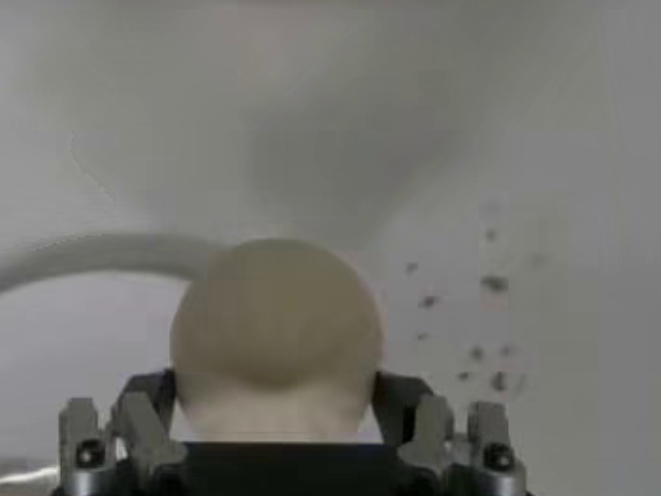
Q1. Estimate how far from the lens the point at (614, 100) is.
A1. ~443 millimetres

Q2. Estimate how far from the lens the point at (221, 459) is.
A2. ~159 millimetres

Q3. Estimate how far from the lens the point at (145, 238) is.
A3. ~355 millimetres

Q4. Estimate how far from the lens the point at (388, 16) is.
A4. ~411 millimetres

